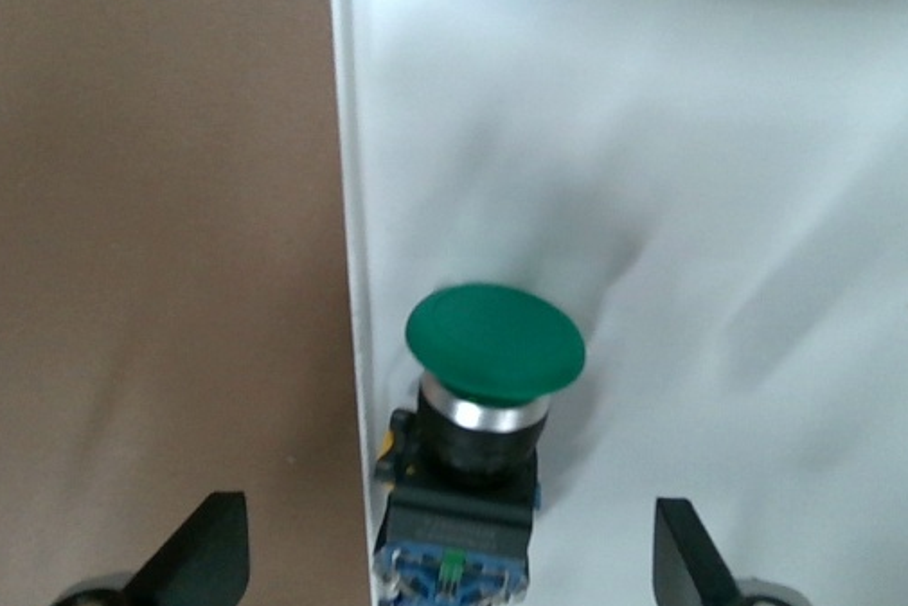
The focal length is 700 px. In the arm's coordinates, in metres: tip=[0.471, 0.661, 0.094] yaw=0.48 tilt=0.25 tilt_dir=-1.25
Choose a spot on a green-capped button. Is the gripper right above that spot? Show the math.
Green-capped button: at (500, 347)
Where the gripper would land: (463, 460)
Error right in the image ~ 0.010 m
Error up in the image ~ 0.025 m
Image right, in the arm's axes = (cos(yaw), sin(yaw)) = (cos(0.48), sin(0.48)) = (0.887, 0.462)
Image up, in the arm's axes = (-sin(yaw), cos(yaw)) = (-0.462, 0.887)
Move = error right * image right + error up * image up = 0.010 * (0.887, 0.462) + 0.025 * (-0.462, 0.887) = (-0.003, 0.027) m
New position = tip + move = (0.471, 0.661) + (-0.003, 0.027) = (0.468, 0.688) m
Length of the move = sqrt((-0.003)**2 + 0.027**2) = 0.027 m
Lined up (within 0.02 m)? 0.027 >= 0.02, so no
